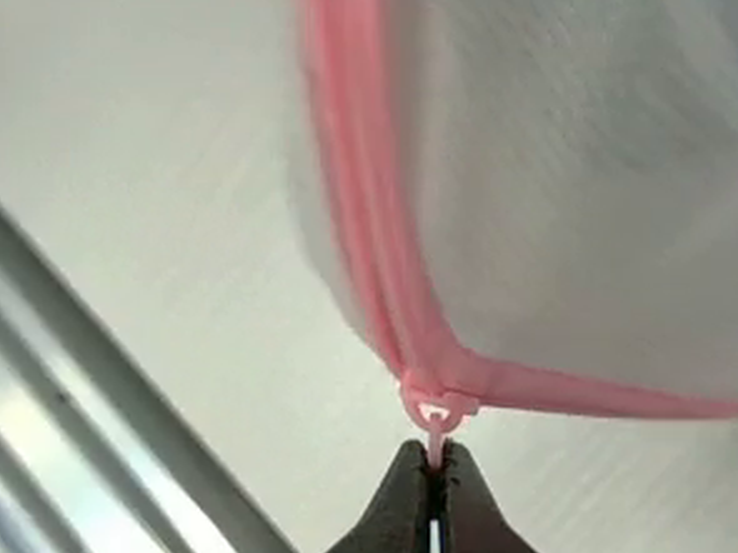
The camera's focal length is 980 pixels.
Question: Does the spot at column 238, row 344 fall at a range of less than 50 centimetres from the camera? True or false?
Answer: True.

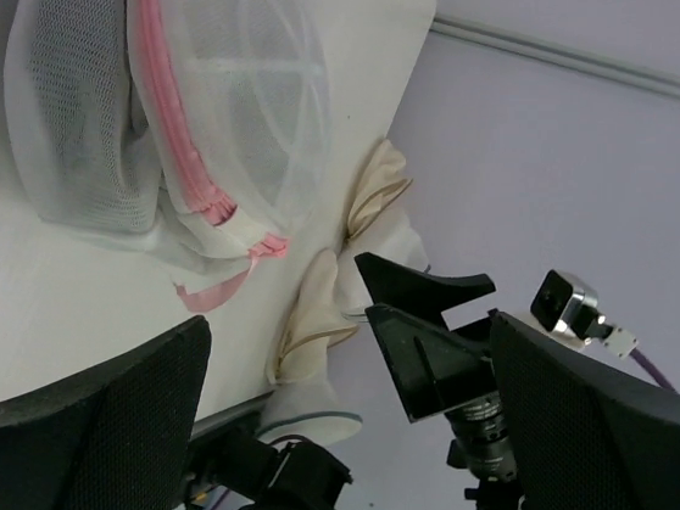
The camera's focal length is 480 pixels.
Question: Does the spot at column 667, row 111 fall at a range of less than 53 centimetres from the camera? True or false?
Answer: False.

